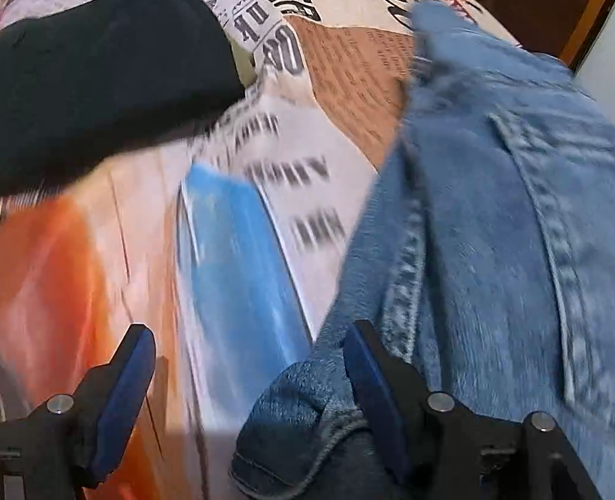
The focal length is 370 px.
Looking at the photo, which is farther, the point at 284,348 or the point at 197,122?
the point at 197,122

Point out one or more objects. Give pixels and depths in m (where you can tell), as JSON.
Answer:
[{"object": "folded black cloth", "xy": [80, 88], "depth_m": 0.201}, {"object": "printed bedspread", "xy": [104, 270], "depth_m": 0.170}, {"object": "folded denim pants", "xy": [519, 233]}]

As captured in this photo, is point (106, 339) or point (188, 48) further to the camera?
point (188, 48)

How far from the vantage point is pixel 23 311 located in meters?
0.144

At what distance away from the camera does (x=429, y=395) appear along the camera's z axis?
80 mm

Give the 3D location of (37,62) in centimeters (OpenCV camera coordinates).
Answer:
(-21.2, -15.3, 21.0)

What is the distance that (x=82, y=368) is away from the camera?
0.460 ft

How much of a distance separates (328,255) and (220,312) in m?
0.048

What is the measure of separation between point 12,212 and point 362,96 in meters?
0.258

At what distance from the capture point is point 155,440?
0.406ft

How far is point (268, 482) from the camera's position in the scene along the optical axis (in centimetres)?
10.5

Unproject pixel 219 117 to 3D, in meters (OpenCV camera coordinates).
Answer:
(-0.057, -0.089, 0.231)

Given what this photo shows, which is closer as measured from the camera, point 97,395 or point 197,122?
point 97,395

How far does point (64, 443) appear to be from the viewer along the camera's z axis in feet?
0.181

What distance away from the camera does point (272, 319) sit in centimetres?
13.3

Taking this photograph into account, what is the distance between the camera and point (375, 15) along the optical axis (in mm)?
303

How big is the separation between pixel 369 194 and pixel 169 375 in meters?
0.116

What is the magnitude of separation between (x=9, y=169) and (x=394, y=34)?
340 mm
